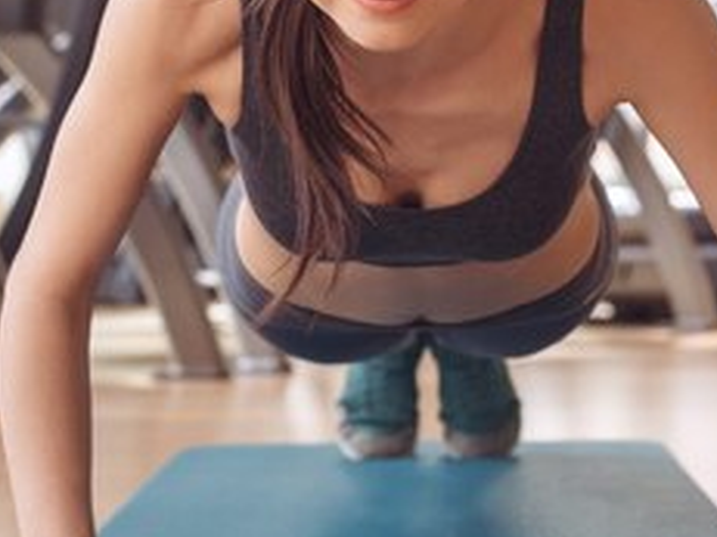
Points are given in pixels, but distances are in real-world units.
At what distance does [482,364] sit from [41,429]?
4.24ft

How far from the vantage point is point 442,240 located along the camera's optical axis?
6.38 ft

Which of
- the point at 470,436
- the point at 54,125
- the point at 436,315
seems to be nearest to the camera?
the point at 436,315

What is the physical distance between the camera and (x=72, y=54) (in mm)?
3992

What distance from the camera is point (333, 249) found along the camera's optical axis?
1896mm

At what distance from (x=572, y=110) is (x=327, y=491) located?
0.92 meters

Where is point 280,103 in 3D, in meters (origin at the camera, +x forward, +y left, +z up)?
(1.73, 0.06, 0.12)

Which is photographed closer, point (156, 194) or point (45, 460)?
point (45, 460)

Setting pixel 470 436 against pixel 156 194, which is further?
pixel 156 194

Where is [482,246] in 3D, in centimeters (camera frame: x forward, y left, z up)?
(197, -10, 2)

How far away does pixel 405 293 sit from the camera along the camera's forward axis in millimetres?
2234

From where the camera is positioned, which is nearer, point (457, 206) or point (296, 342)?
point (457, 206)

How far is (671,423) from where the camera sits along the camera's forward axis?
3.53 m

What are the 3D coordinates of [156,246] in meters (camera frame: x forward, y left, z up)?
(4.38, 0.37, 0.04)

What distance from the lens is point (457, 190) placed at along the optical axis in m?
1.89

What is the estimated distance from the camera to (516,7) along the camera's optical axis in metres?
1.76

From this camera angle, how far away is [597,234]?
7.73 feet

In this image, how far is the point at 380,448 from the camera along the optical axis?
9.48 feet

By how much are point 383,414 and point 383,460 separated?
0.19 ft

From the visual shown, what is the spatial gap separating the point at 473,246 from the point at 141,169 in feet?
1.18

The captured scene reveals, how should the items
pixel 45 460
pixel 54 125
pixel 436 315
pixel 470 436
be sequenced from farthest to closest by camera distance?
1. pixel 54 125
2. pixel 470 436
3. pixel 436 315
4. pixel 45 460

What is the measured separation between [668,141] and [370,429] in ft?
3.94

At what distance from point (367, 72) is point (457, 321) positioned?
56 cm
